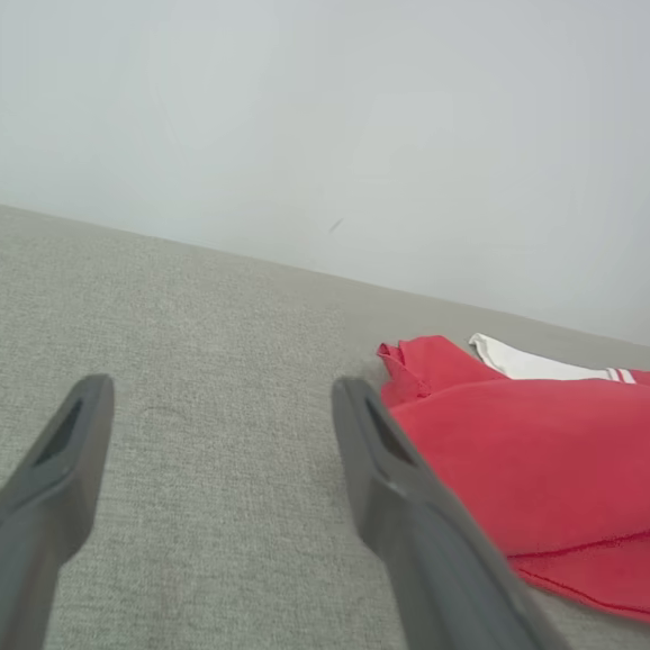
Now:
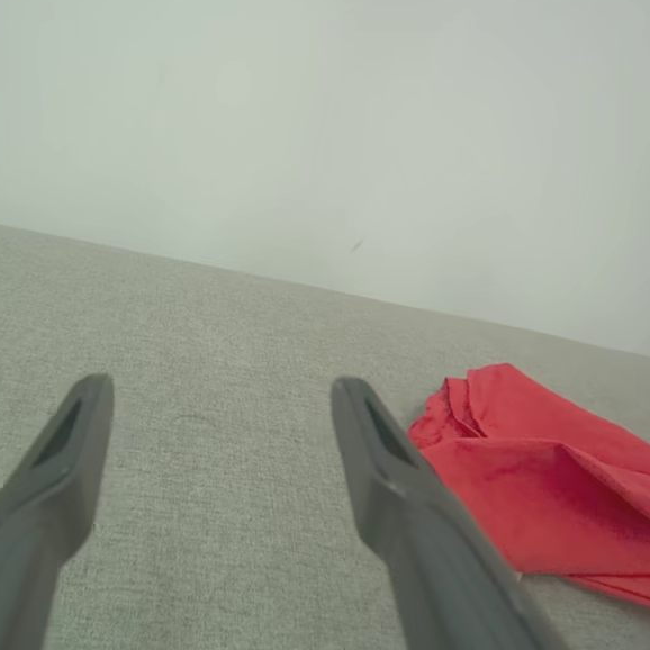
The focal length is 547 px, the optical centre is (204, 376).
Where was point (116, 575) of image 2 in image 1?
[73, 589]
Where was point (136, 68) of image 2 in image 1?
[106, 29]
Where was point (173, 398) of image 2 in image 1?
[141, 388]
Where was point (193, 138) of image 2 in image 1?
[167, 108]
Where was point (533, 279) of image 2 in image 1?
[513, 262]
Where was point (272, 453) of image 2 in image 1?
[248, 448]
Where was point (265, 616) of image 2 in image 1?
[239, 633]
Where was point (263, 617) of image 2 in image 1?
[237, 634]
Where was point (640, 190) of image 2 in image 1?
[622, 173]
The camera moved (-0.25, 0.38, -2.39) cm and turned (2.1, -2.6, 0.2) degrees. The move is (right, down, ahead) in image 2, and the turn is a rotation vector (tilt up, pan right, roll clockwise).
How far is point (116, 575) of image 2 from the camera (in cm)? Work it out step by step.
Match in image 1: (73, 589)
Lens distortion: small
Corrected for the turn = (73, 589) rotated by (-2.1, 2.6, -0.2) degrees = (98, 611)
Disparity in y = 611 − 575 = 36 px
Pixels from centre = 611 − 376 = 235 px
Depth = (focal length × move down − pixels from centre × move ahead) / disparity = (547 × 0.38 − 235 × (-2.39)) / 36 = (207.86 − (-561.65)) / 36 = 769.51 / 36 = 21.4 cm
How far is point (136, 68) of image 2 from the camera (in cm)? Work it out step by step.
Match in image 1: (106, 29)
Lens distortion: small
Corrected for the turn = (106, 29) rotated by (-2.1, 2.6, -0.2) degrees = (132, 59)
Disparity in y = 59 − 68 = -9 px, too small to triangulate
Estimated depth ≈ 56.5 cm
